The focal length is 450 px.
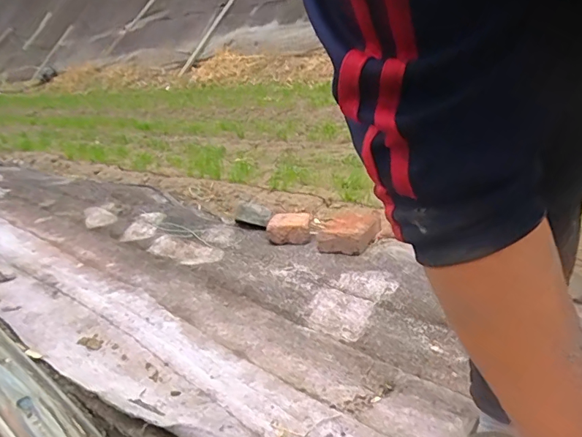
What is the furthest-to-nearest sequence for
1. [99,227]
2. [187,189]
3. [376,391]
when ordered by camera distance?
1. [187,189]
2. [99,227]
3. [376,391]

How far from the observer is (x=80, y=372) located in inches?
29.90

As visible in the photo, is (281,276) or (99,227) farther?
(99,227)

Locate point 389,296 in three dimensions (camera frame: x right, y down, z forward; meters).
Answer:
(0.202, 0.161, 0.927)

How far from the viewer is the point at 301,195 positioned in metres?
2.01

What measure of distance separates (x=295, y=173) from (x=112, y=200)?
0.90m

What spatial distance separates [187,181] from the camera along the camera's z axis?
2.45 metres

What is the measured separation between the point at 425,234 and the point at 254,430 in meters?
0.48

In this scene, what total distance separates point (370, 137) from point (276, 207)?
5.614 feet

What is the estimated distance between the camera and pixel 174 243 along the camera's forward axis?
136.9 cm

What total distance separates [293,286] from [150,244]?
54.7 centimetres

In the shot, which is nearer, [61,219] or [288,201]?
[61,219]

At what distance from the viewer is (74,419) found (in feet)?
2.14

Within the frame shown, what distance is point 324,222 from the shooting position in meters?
1.72

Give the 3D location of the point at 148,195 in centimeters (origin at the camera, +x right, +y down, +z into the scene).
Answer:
(-60.0, -9.8, 190.9)

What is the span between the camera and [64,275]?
117.4cm

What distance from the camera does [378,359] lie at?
0.77 meters

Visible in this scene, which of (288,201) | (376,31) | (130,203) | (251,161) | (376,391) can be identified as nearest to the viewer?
(376,31)

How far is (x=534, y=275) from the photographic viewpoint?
0.28m

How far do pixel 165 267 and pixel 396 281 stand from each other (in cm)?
61.6

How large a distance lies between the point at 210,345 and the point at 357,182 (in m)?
1.34

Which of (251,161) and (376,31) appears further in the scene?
(251,161)

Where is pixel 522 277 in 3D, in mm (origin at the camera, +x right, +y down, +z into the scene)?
(143, 36, 279)
